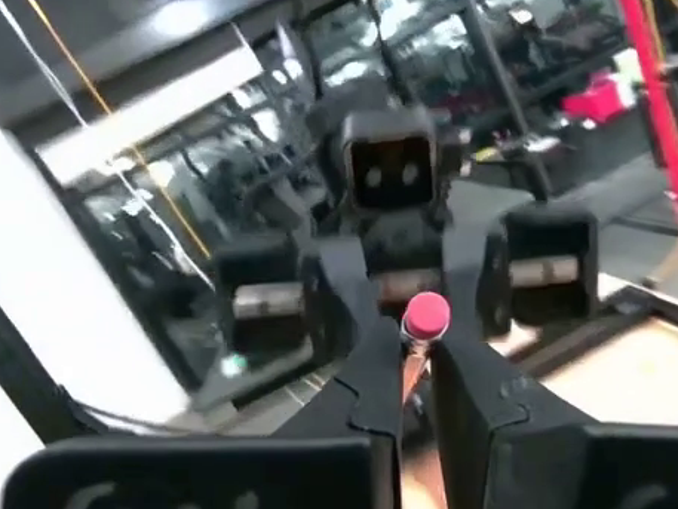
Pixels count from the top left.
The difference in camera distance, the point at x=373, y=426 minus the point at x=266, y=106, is -339 centimetres.
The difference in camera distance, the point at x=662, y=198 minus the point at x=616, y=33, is -50 centimetres.
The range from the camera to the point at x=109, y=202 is 348 centimetres.
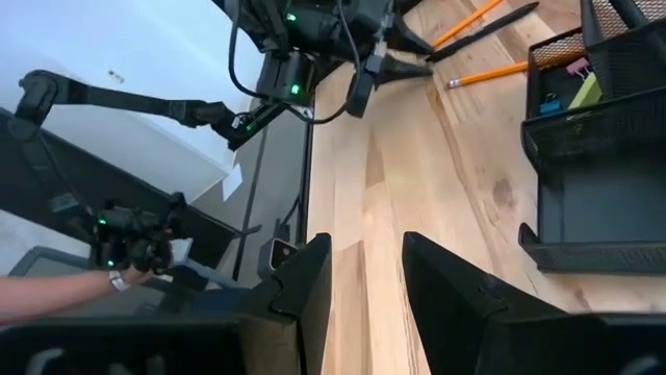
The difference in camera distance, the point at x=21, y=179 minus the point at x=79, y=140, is -83 centimetres.
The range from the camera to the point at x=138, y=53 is 270 centimetres.
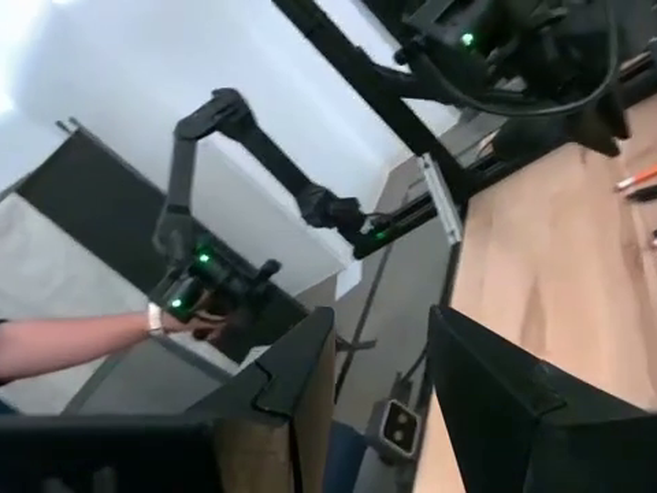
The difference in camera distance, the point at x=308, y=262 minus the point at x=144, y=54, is 61 centimetres.
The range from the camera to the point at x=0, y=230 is 199 centimetres.
